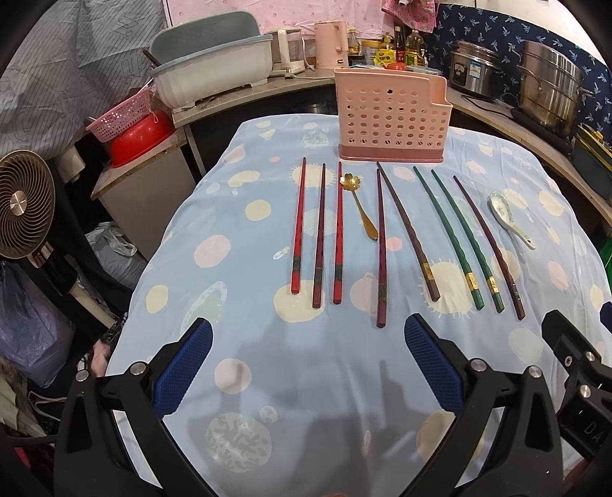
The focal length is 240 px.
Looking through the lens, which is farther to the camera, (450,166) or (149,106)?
(149,106)

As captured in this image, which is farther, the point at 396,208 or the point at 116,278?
the point at 116,278

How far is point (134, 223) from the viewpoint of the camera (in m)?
0.641

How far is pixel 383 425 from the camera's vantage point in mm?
128

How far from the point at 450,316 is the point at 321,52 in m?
1.099

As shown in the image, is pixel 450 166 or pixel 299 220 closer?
pixel 299 220

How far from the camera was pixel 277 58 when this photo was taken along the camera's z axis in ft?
2.361

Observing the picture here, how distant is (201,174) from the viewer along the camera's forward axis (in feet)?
2.238

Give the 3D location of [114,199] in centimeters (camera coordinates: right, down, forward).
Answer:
(-60.7, -15.5, 54.7)

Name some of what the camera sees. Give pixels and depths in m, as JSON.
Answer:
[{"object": "blue cloth", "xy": [237, 386], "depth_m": 0.154}, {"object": "small gold spoon", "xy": [357, 206], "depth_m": 0.281}, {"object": "pink holder", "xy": [390, 118], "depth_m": 0.295}]

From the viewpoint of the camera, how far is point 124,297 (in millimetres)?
641

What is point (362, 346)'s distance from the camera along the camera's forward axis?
173mm

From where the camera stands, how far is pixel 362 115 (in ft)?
0.989

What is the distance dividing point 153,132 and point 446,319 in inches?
34.57

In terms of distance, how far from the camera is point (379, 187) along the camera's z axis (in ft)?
0.984

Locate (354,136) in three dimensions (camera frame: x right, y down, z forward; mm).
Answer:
(74, -173, 330)

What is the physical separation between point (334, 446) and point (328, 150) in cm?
40.6

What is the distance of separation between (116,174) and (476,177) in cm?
91.9
